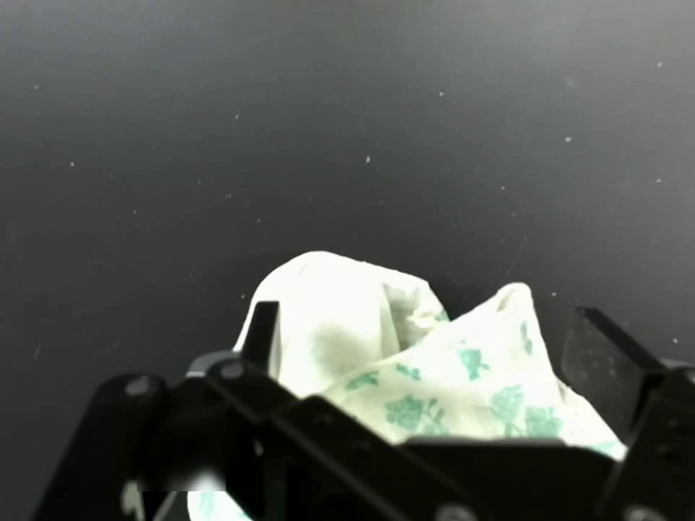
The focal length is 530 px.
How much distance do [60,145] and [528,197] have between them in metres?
0.176

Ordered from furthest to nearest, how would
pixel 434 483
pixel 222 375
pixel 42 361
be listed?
pixel 42 361
pixel 222 375
pixel 434 483

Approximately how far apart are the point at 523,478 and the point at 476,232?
122mm

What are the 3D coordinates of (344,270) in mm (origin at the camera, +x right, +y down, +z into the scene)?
(-1, 4, 195)

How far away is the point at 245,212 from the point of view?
201 mm

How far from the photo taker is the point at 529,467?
91 millimetres

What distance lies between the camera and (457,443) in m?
0.097

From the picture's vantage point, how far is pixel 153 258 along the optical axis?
0.678 feet

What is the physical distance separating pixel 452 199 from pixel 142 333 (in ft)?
0.441

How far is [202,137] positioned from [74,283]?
8.0 centimetres

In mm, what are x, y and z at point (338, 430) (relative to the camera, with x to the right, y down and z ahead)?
(-2, 29, 89)

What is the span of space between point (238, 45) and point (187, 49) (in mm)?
18

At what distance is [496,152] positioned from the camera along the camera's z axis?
193mm

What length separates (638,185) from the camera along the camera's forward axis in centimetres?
19.4

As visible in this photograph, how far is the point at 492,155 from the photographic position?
0.193 meters

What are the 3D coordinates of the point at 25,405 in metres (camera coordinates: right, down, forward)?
(-0.139, 0.063, 0.224)

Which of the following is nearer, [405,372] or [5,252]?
[405,372]

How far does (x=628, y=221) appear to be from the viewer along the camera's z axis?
0.197 m

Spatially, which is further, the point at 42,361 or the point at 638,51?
the point at 42,361

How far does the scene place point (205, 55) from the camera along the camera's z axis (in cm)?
18.8

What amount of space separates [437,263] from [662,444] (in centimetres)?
11.9

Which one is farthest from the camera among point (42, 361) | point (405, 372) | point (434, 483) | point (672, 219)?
point (42, 361)
